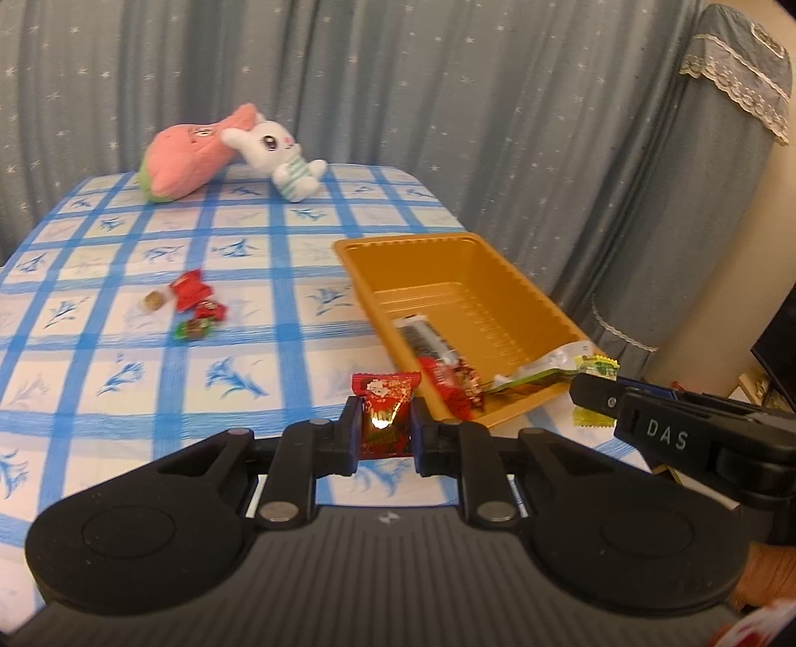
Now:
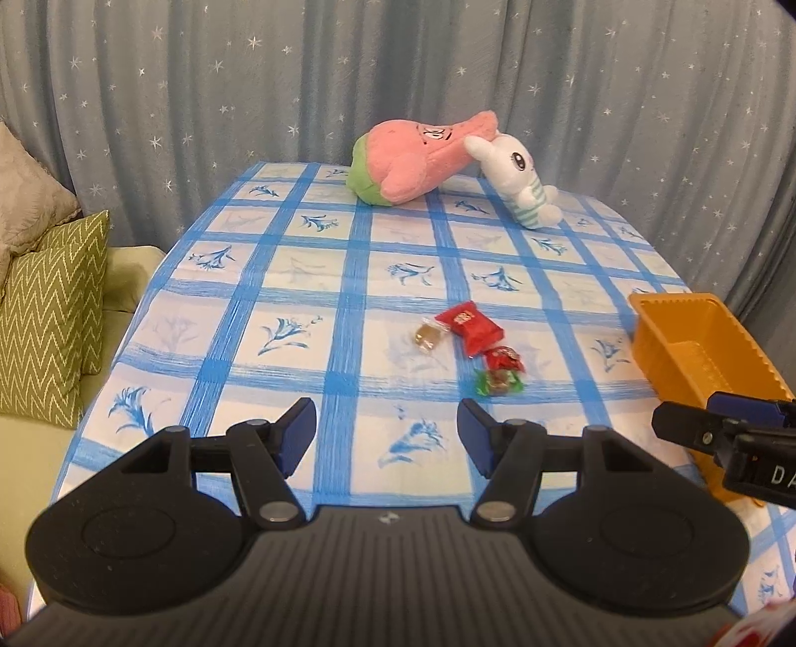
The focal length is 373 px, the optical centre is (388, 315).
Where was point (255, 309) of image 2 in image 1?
[49, 297]
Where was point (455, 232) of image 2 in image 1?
[219, 215]
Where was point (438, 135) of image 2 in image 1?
[206, 133]
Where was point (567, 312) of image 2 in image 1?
[296, 268]
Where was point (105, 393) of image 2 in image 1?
out of view
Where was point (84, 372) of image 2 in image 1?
out of view
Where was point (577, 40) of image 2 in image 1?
[360, 21]
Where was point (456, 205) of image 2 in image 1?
[232, 191]
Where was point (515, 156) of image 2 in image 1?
[266, 138]
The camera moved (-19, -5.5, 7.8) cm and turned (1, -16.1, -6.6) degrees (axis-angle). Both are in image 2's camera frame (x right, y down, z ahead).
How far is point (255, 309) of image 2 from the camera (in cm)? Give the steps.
Match in image 1: (49, 297)
Lens distortion: too large to triangulate
Estimated depth ~ 35.9 cm
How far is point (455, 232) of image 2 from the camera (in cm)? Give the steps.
Match in image 1: (219, 215)
Lens distortion: too large to triangulate
Estimated depth ~ 51.7 cm
